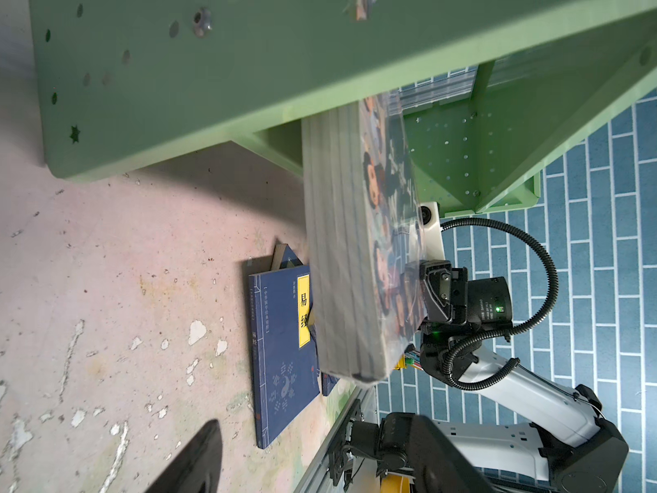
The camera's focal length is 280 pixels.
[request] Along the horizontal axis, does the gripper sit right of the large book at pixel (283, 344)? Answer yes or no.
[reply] yes
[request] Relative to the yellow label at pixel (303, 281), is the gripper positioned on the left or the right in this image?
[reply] right
